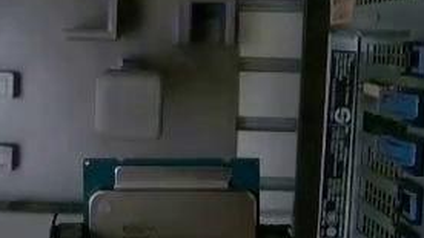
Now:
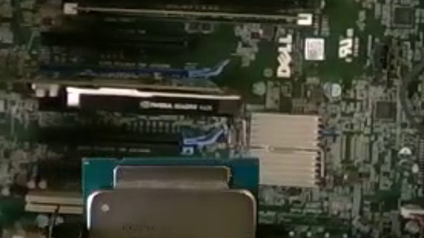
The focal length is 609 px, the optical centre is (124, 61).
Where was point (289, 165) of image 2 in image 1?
out of view
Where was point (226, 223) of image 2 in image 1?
moved
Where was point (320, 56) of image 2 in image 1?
out of view
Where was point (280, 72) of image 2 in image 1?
out of view
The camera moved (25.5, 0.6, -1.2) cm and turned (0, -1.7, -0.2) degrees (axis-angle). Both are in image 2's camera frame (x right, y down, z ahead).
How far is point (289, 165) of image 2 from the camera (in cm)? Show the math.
Same point in image 1: out of view, so can't triangulate
Depth by eye ~ 37.3 cm
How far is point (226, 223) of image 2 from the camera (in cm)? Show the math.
Same point in image 1: it moved, so can't triangulate
Depth by eye ~ 15.5 cm
